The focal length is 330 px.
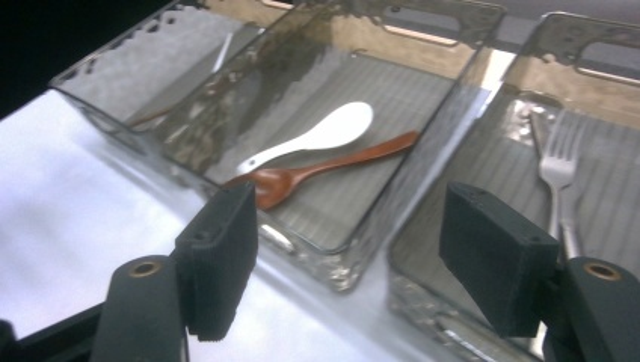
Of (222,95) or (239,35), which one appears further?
(239,35)

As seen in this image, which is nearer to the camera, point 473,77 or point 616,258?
point 616,258

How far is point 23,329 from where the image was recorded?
0.818 ft

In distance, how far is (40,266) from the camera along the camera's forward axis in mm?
281

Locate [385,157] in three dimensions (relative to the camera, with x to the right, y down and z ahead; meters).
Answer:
(0.059, -0.021, 0.292)

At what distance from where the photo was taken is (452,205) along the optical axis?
0.304 feet

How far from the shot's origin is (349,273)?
0.206m

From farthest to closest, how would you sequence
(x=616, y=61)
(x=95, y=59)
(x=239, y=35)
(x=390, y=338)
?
(x=239, y=35)
(x=95, y=59)
(x=616, y=61)
(x=390, y=338)

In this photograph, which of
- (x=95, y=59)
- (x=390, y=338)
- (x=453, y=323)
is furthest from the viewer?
(x=95, y=59)

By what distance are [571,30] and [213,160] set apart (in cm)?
32.6

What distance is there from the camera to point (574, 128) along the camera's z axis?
28.1 cm

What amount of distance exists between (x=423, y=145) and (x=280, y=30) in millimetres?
189

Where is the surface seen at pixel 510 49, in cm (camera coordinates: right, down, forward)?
(18.9, -13.1, 32.2)

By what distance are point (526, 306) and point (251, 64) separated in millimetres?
288

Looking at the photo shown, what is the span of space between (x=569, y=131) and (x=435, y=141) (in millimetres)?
132

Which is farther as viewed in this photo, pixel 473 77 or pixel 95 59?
pixel 95 59

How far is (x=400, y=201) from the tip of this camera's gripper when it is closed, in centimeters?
13.1

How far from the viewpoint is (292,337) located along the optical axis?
0.719 feet

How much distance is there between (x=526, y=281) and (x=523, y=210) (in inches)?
8.23

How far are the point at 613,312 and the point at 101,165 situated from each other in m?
0.403

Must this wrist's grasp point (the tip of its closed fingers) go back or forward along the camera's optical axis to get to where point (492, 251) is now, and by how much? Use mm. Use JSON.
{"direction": "back", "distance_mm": 36}

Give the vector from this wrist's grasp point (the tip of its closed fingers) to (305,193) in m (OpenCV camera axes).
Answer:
(-0.021, 0.004, 0.170)

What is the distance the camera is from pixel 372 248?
0.223 metres

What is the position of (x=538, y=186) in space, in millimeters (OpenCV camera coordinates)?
(172, 4, 256)

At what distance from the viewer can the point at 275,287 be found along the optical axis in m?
0.241

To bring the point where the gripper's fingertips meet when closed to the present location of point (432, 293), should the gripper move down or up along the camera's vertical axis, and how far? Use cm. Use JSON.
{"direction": "down", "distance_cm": 4.5}

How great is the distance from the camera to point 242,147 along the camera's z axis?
327mm
